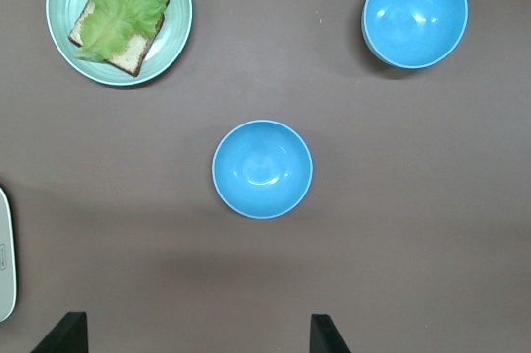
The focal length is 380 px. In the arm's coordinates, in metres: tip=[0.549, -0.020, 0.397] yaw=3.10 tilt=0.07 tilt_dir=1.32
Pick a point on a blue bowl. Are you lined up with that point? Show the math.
Blue bowl: at (263, 160)
Going straight down, the gripper lands at: (220, 185)
Error right in the image ≈ 0.061 m
Error up in the image ≈ 0.031 m
Image right, in the arm's axes = (cos(yaw), sin(yaw)) = (cos(3.10), sin(3.10)) = (-0.999, 0.042)
Image up, in the arm's axes = (-sin(yaw), cos(yaw)) = (-0.042, -0.999)
Move = error right × image right + error up × image up = 0.061 × (-0.999, 0.042) + 0.031 × (-0.042, -0.999) = (-0.062, -0.028) m
Goal = tip + move = (0.549, -0.020) + (-0.062, -0.028) = (0.487, -0.048) m
Distance to move = √((-0.062)² + (-0.028)²) = 0.068 m
Lined up (within 0.02 m)? 0.068 ≥ 0.02, so no
